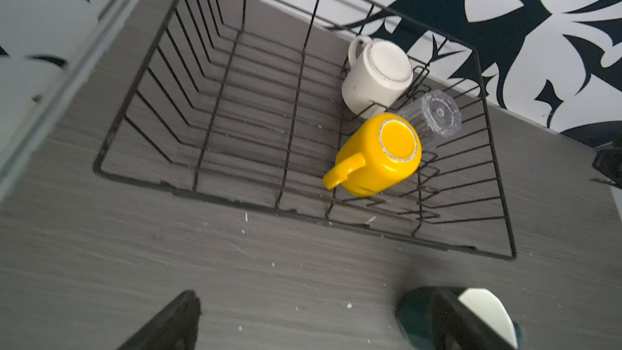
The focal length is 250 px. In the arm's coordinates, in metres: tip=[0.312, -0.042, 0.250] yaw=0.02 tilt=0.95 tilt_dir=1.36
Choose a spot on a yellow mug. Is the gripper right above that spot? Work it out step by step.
Yellow mug: at (381, 153)
Going straight down, the gripper lands at: (251, 296)
Error right in the picture ≈ 0.112 m
Error up in the picture ≈ 0.131 m
Picture right, in the arm's axes = (cos(yaw), sin(yaw)) = (cos(0.02), sin(0.02)) = (1.000, 0.020)
Picture up, in the arm's axes = (-sin(yaw), cos(yaw)) = (-0.020, 1.000)
Move = error right × picture right + error up × picture up = 0.112 × (1.000, 0.020) + 0.131 × (-0.020, 1.000) = (0.109, 0.133) m
Goal = tip + move = (0.312, -0.042) + (0.109, 0.133) = (0.421, 0.091) m
Length of the move = √(0.109² + 0.133²) = 0.172 m
Lined up (within 0.02 m)? 0.172 ≥ 0.02, so no
